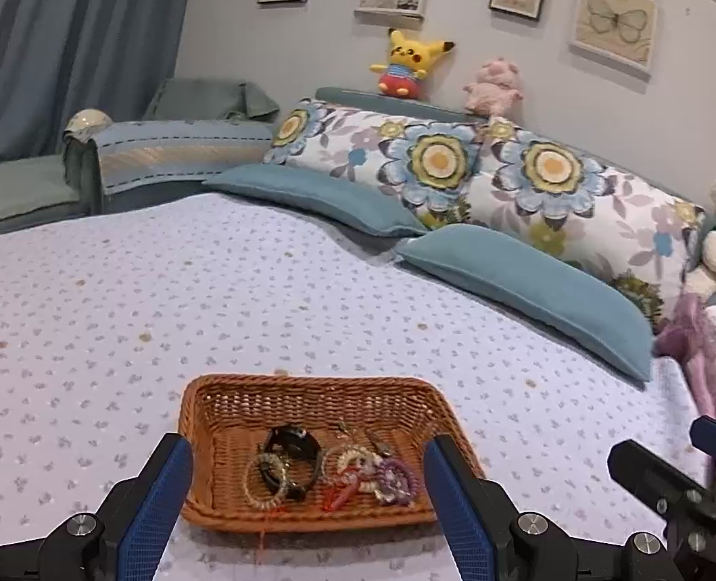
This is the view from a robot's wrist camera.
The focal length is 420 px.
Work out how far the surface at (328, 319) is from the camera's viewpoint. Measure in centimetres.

Its depth is about 71.7 centimetres.

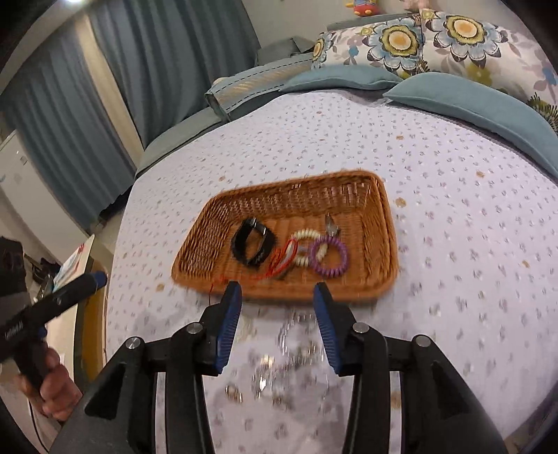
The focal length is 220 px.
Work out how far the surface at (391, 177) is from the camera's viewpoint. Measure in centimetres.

Its depth is about 35.4 centimetres.

